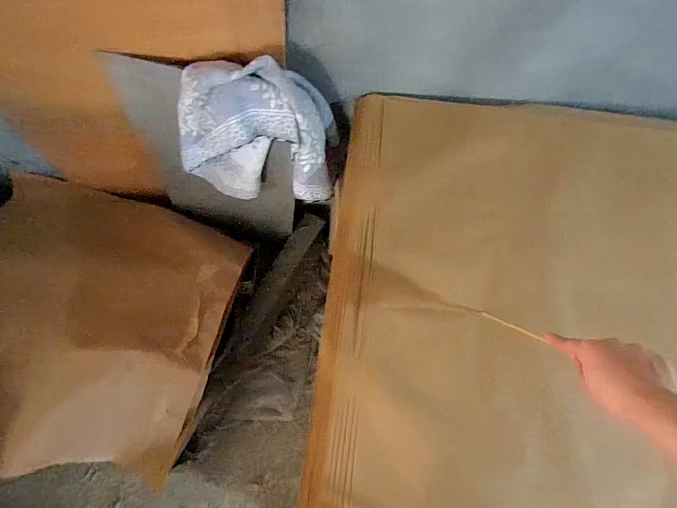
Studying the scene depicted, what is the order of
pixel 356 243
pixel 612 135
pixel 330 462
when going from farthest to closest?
pixel 612 135, pixel 356 243, pixel 330 462

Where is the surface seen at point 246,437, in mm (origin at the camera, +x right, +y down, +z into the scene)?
(-281, 548, 1114)

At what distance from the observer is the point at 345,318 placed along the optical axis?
0.589 m

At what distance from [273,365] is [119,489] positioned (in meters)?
0.542

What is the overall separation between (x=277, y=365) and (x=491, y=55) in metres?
0.950

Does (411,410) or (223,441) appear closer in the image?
(411,410)

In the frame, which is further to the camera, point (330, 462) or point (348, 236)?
point (348, 236)

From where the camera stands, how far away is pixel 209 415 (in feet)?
3.550

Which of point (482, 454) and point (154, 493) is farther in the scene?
point (154, 493)

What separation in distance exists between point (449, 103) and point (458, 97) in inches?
0.71

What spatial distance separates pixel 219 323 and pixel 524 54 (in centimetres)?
84.9

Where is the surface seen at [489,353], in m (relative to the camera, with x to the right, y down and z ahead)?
(0.219, 0.146, 0.582)

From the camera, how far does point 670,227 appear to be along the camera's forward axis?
69.9 centimetres

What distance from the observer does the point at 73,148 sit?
91.1cm

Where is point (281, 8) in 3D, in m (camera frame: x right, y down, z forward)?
(-0.084, -0.352, 0.542)

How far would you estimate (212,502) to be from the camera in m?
1.062

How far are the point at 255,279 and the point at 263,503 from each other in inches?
25.55

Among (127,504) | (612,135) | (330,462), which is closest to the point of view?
(330,462)

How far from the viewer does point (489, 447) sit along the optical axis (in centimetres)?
55.9

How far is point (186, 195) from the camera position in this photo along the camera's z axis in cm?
98.1

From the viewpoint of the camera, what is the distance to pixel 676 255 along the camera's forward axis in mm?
690

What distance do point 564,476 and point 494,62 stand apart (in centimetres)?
65.1

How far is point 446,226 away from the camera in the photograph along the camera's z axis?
647 millimetres
